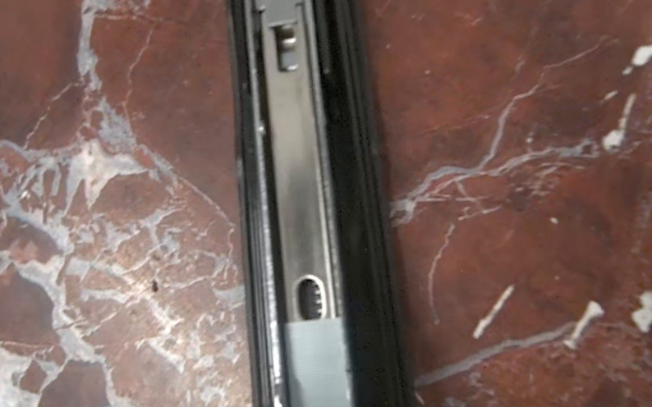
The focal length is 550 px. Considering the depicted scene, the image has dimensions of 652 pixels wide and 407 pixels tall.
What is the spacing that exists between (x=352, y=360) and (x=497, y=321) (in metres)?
0.044

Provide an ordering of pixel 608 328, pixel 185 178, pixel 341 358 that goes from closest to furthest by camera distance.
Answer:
pixel 341 358 → pixel 608 328 → pixel 185 178

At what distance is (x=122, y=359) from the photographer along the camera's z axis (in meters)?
0.156

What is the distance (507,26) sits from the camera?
0.153 metres

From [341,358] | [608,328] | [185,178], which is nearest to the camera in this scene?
[341,358]

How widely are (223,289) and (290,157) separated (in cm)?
4.5

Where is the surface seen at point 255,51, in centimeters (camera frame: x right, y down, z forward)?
(-1.8, -3.5, 13.7)

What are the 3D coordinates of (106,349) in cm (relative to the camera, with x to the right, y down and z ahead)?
(-6.3, 3.9, 15.7)

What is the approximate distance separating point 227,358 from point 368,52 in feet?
0.291

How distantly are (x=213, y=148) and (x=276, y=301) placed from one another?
0.056 metres

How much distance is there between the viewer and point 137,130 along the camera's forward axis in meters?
0.164

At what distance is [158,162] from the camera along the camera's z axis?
16.2 centimetres

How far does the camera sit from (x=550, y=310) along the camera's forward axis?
143 millimetres

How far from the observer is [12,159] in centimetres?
16.9

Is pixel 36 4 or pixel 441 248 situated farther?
pixel 36 4

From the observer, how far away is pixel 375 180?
0.474 feet

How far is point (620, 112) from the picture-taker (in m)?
0.146

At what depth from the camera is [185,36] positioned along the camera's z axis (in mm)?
166

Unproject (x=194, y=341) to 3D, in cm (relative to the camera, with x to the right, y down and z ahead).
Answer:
(-3.7, 3.6, 15.4)

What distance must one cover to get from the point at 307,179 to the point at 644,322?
89 mm

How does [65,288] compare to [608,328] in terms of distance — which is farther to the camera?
[65,288]

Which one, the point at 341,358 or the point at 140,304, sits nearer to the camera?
the point at 341,358

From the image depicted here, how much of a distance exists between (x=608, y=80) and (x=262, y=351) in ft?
0.360
